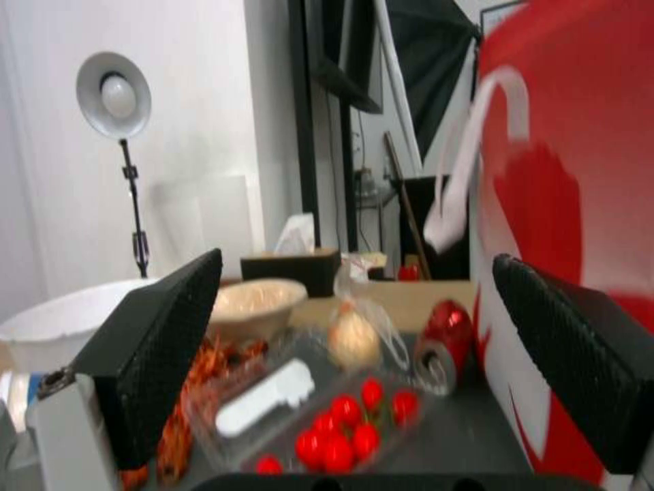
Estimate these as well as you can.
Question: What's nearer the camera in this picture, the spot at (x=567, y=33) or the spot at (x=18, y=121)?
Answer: the spot at (x=567, y=33)

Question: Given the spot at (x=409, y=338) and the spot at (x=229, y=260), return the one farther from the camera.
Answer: the spot at (x=229, y=260)

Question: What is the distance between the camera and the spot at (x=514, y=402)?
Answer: roughly 0.301 meters

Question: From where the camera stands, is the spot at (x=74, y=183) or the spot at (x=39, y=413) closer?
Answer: the spot at (x=39, y=413)

